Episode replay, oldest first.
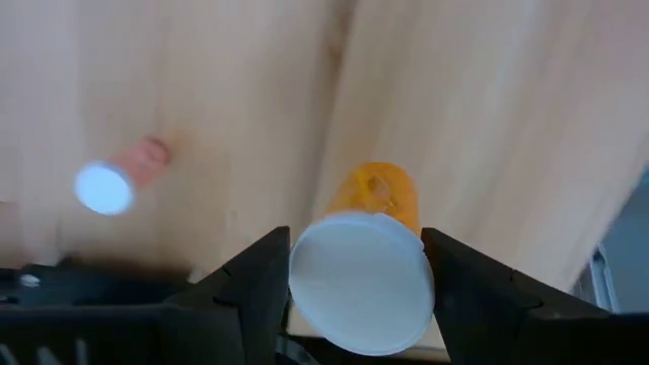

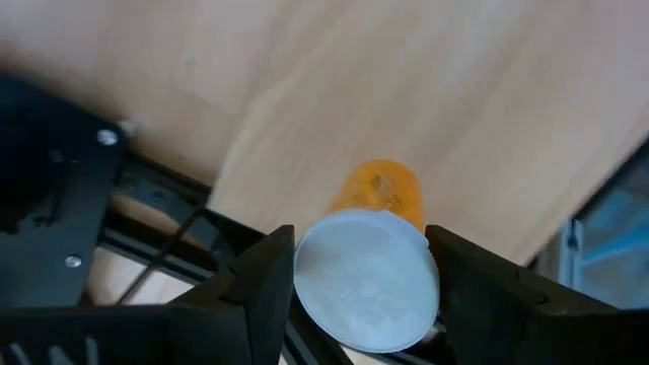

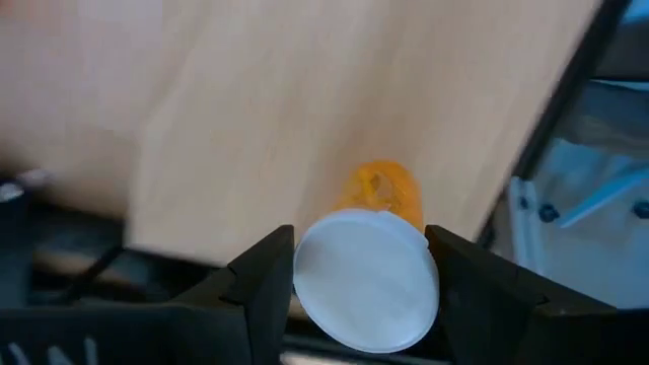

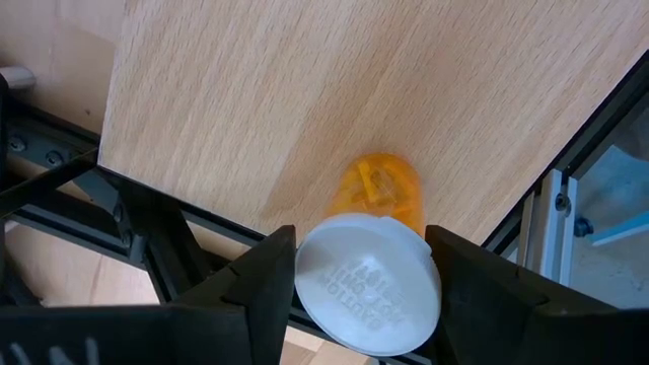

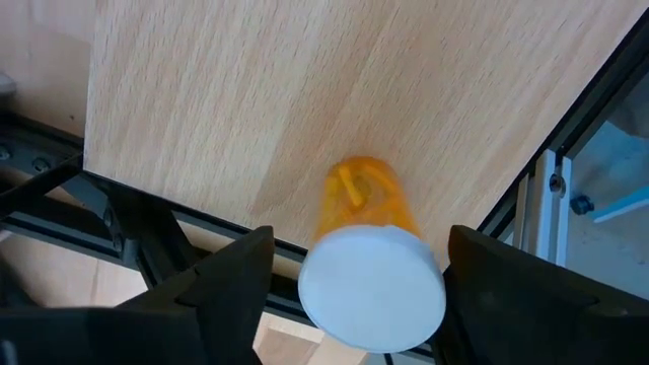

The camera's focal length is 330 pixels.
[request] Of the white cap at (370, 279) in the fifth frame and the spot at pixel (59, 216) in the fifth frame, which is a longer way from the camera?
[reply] The spot at pixel (59, 216) in the fifth frame.
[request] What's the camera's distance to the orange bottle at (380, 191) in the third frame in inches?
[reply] 5 inches.
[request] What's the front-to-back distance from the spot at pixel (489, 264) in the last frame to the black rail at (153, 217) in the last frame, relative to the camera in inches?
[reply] 4 inches.
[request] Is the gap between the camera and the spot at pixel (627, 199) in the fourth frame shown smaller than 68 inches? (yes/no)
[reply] Yes.
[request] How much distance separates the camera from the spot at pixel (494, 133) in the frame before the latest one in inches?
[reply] 6 inches.
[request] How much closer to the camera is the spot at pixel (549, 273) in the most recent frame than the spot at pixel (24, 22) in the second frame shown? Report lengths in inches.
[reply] 5 inches.
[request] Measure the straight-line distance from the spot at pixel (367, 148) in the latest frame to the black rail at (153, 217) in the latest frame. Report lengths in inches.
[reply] 5 inches.
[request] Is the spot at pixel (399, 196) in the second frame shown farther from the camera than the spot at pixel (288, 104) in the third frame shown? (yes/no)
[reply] No.
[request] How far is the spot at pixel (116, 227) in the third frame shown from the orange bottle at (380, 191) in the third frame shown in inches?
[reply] 7 inches.
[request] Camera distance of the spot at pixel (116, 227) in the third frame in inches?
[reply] 8 inches.
